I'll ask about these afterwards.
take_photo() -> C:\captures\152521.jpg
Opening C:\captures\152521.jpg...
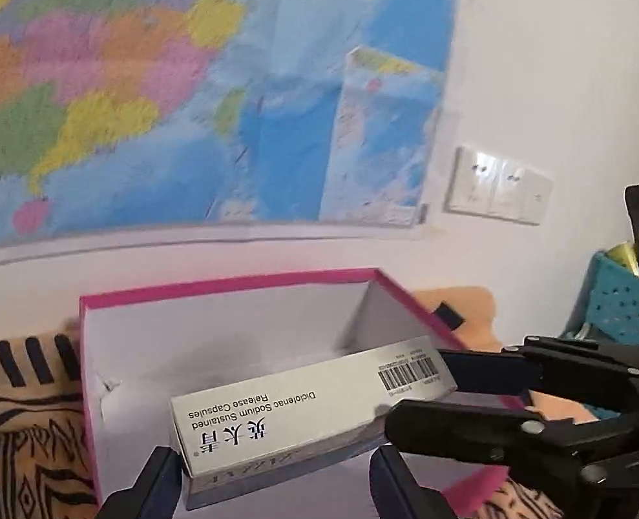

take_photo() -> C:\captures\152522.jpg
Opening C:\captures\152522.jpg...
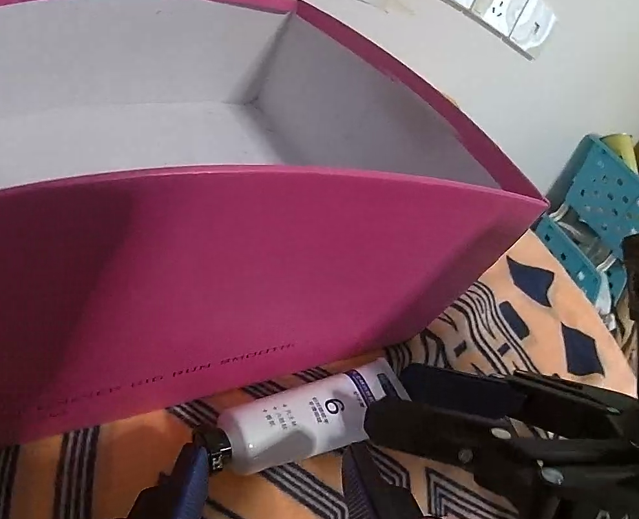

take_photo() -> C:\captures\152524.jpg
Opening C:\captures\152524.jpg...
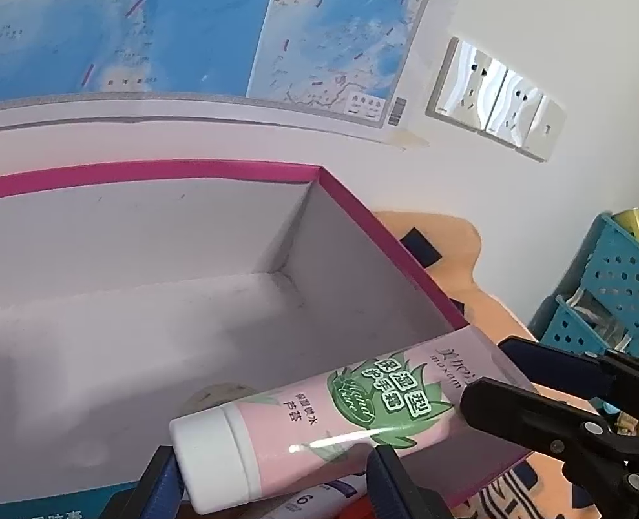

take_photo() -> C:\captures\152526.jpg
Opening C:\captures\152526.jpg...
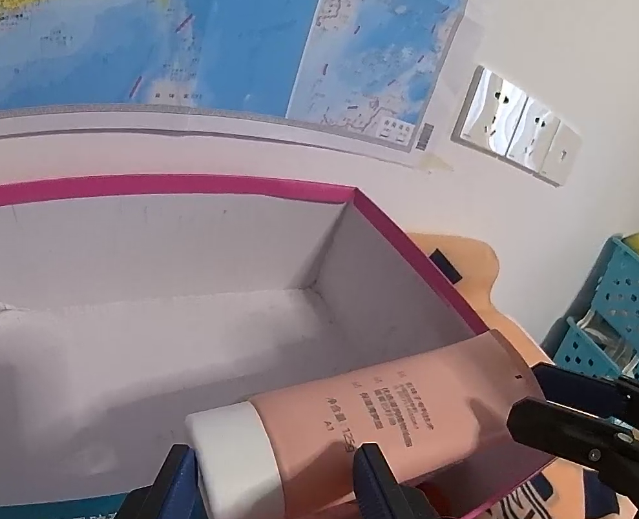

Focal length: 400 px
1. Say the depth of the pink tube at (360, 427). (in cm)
12.4 centimetres
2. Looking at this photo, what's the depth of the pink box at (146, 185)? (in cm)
22.6 centimetres
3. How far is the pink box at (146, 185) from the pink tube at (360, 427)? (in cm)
18.8 centimetres
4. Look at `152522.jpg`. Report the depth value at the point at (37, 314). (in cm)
6.1 centimetres
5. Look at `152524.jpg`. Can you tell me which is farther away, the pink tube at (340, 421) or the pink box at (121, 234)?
the pink box
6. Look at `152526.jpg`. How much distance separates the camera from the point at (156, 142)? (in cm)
25.6 centimetres
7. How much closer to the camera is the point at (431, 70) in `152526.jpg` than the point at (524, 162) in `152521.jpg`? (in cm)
20.0 centimetres
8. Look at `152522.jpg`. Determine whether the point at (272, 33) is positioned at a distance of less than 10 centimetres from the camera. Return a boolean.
false
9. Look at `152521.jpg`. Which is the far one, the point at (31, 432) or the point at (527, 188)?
the point at (527, 188)
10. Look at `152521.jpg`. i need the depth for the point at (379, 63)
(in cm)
35.8 centimetres
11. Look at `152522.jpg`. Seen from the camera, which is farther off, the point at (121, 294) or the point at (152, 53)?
the point at (152, 53)
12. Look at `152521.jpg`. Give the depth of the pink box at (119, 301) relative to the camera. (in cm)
27.9 centimetres
